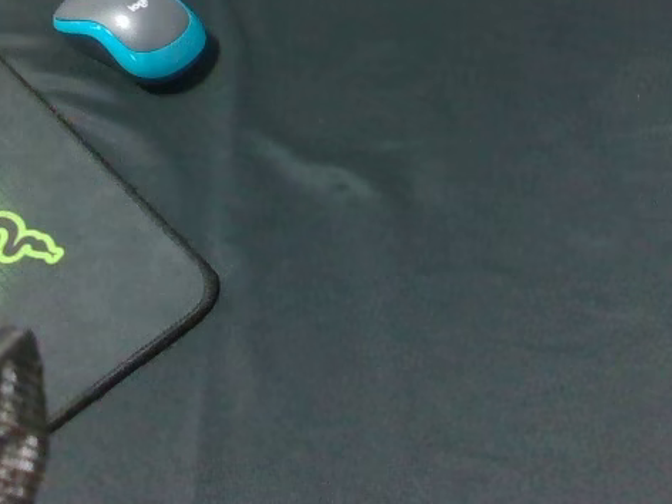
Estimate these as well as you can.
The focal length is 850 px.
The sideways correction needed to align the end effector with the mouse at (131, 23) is 0.115 meters to the left.
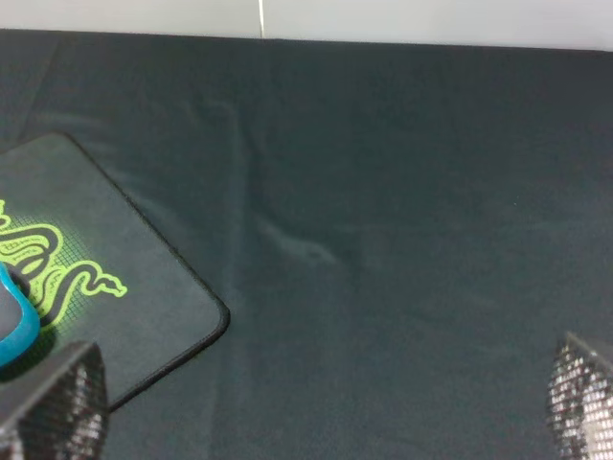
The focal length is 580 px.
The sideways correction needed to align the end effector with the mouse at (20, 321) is 0.186 meters to the left.
